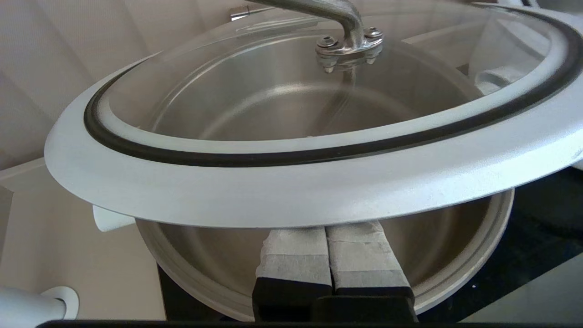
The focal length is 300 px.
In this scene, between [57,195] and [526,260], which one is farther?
[57,195]

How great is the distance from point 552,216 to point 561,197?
0.100ft

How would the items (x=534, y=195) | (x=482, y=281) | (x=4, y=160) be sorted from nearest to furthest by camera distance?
(x=482, y=281) < (x=534, y=195) < (x=4, y=160)

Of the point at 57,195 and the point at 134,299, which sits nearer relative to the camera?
the point at 134,299

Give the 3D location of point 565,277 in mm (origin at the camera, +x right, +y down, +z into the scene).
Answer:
(268, 107, 287)

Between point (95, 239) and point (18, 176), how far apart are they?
153 mm

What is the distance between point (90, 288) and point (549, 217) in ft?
1.65

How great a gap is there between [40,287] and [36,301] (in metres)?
0.05

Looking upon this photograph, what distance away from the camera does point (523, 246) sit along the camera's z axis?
1.006ft

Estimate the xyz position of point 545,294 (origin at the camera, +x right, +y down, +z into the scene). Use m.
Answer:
(0.242, 0.120, 0.279)

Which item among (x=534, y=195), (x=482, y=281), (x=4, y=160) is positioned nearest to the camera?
(x=482, y=281)

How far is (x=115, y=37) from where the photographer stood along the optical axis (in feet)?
1.18

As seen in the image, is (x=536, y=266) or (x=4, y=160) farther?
(x=4, y=160)

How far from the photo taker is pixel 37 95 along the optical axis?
36.9 centimetres

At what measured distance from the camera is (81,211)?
0.36 meters

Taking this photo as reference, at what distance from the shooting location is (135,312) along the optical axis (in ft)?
0.95

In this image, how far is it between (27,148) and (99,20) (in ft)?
0.71

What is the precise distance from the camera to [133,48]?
0.37m

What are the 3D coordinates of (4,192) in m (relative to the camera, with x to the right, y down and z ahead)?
(-0.374, 0.031, 0.382)

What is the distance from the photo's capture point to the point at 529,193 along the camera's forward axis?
343mm

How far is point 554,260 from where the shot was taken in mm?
297

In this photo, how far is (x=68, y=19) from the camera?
1.080 feet

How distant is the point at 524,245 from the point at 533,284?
3.9 cm
